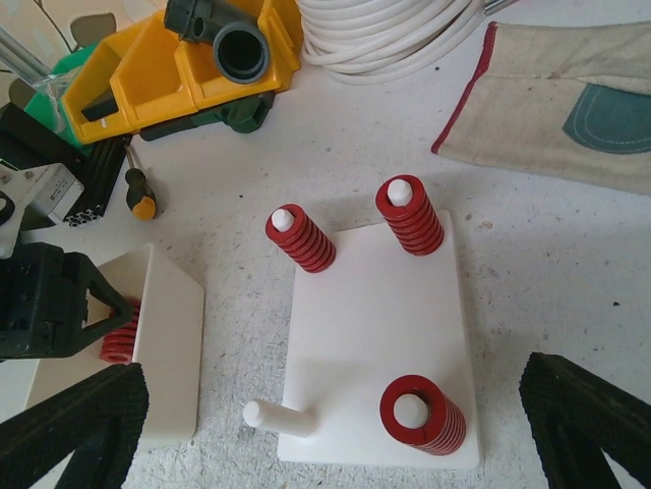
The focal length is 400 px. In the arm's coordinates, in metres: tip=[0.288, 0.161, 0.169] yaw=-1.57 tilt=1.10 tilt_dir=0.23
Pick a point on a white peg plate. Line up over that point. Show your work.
White peg plate: at (376, 336)
Where the gripper would land: (419, 433)
Gap right in the picture: about -0.032 m
Gap up in the picture: about 0.066 m
Picture right, in the arm's axes = (cos(yaw), sin(yaw)) = (cos(-1.57), sin(-1.57)) = (0.001, -1.000)
Picture up, in the arm's axes = (-sin(yaw), cos(yaw)) = (1.000, 0.001)
Move = gap right * picture right + gap up * picture up = -0.032 * (0.001, -1.000) + 0.066 * (1.000, 0.001) = (0.066, 0.032) m
New position = tip + move = (0.288, 0.161) + (0.066, 0.032) = (0.354, 0.193) m
Distance to move = sqrt(0.066^2 + 0.032^2) = 0.073 m
Lined up before the move (within 0.02 m)? 0.073 >= 0.02, so no
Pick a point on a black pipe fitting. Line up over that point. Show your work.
Black pipe fitting: at (240, 46)
Where the gripper would land: (419, 433)
Gap right in the picture: about -0.137 m
Gap up in the picture: about 0.373 m
Picture right, in the arm's axes = (cos(yaw), sin(yaw)) = (cos(-1.57), sin(-1.57)) = (0.001, -1.000)
Picture up, in the arm's axes = (-sin(yaw), cos(yaw)) = (1.000, 0.001)
Move = gap right * picture right + gap up * picture up = -0.137 * (0.001, -1.000) + 0.373 * (1.000, 0.001) = (0.373, 0.137) m
New position = tip + move = (0.288, 0.161) + (0.373, 0.137) = (0.661, 0.298) m
Distance to move = sqrt(0.373^2 + 0.137^2) = 0.397 m
Lined up before the move (within 0.02 m)? 0.397 >= 0.02, so no
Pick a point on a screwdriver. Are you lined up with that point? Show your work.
Screwdriver: at (137, 189)
Where the gripper would land: (419, 433)
Gap right in the picture: about -0.300 m
Gap up in the picture: about 0.275 m
Picture right, in the arm's axes = (cos(yaw), sin(yaw)) = (cos(-1.57), sin(-1.57)) = (0.001, -1.000)
Picture up, in the arm's axes = (-sin(yaw), cos(yaw)) = (1.000, 0.001)
Move = gap right * picture right + gap up * picture up = -0.300 * (0.001, -1.000) + 0.275 * (1.000, 0.001) = (0.275, 0.300) m
New position = tip + move = (0.288, 0.161) + (0.275, 0.300) = (0.563, 0.461) m
Distance to move = sqrt(0.275^2 + 0.300^2) = 0.407 m
Lined up (within 0.02 m)? 0.407 >= 0.02, so no
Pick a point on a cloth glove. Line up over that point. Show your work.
Cloth glove: at (570, 102)
Where the gripper would land: (419, 433)
Gap right in the picture: about 0.123 m
Gap up in the picture: about 0.212 m
Picture right, in the arm's axes = (cos(yaw), sin(yaw)) = (cos(-1.57), sin(-1.57)) = (0.001, -1.000)
Picture up, in the arm's axes = (-sin(yaw), cos(yaw)) = (1.000, 0.001)
Move = gap right * picture right + gap up * picture up = 0.123 * (0.001, -1.000) + 0.212 * (1.000, 0.001) = (0.212, -0.123) m
New position = tip + move = (0.288, 0.161) + (0.212, -0.123) = (0.500, 0.038) m
Distance to move = sqrt(0.212^2 + (-0.123)^2) = 0.245 m
Lined up before the move (within 0.02 m)? 0.245 >= 0.02, so no
